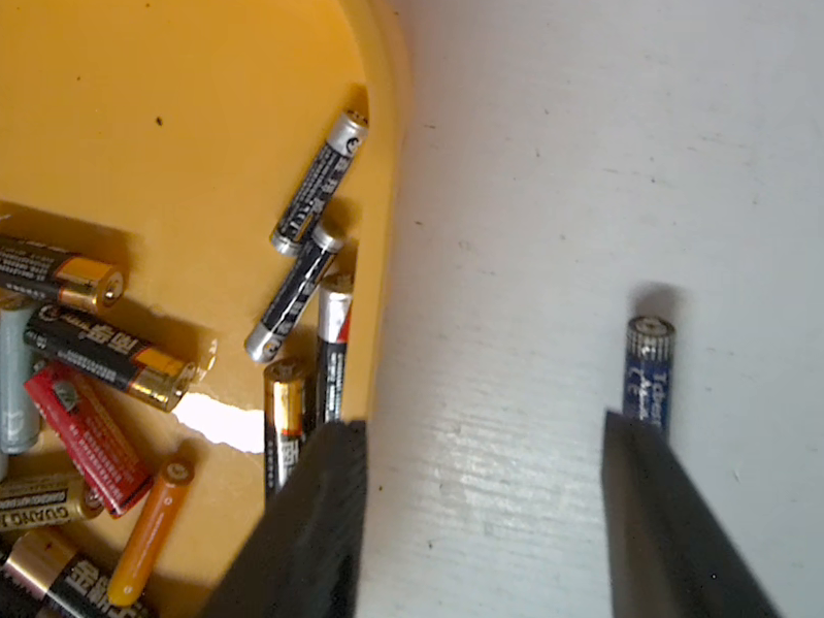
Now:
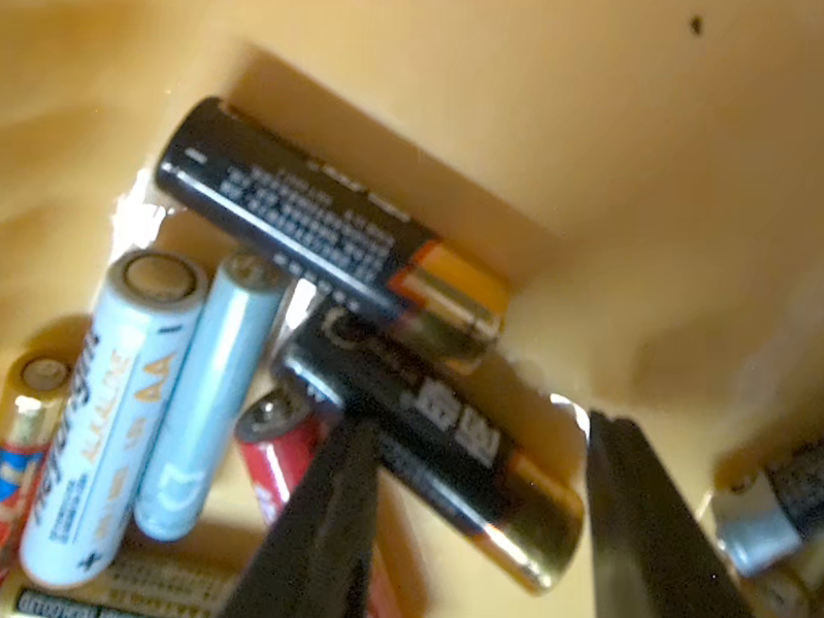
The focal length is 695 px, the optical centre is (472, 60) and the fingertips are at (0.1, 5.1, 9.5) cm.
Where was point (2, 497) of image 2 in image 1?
out of view
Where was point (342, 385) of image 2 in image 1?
[49, 337]
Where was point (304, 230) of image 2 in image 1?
[13, 268]
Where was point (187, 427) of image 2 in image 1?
[7, 389]
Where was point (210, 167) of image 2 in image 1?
out of view
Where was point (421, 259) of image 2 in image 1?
[64, 264]
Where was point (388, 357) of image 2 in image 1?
[73, 319]
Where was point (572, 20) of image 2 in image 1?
[113, 138]
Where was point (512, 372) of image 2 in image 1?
[135, 308]
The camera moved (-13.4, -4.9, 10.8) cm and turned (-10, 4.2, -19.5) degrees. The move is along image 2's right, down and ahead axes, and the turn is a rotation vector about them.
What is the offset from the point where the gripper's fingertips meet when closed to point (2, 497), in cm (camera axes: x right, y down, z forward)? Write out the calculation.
Match in image 1: out of view, so can't triangulate
Estimated depth: about 10.7 cm
Right of the camera: about -7.3 cm
Down from the camera: about 6.3 cm
Offset = (right, down, depth) - fingertips = (-7.3, 6.3, 10.7) - (0.1, 5.1, 9.5) = (-7.4, 1.2, 1.2) cm
Would closing now pinch that exact spot? no
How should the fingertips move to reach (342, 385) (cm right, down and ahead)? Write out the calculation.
Match in image 1: (49, 337)
Lens distortion: small
Corrected for the turn = (49, 337) rotated by (10, -4.2, 19.5) degrees = (-57, 52)
Disparity in x = -57 - 342 = -399 px
Pixels from centre = -57 - 472 = -529 px
Depth = (focal length * move right - pixels from centre * move ahead) / disparity = (695 * (-13.4) - (-529) * 10.8) / (-399) = (-9313 - (-5713.2)) / (-399) = -3599.8 / (-399) = 9.0 cm
Right of the camera: about -1.7 cm
Down from the camera: about 3.9 cm
Offset = (right, down, depth) - fingertips = (-1.7, 3.9, 9.0) - (0.1, 5.1, 9.5) = (-1.8, -1.2, -0.5) cm
Would closing now pinch that exact spot? maybe
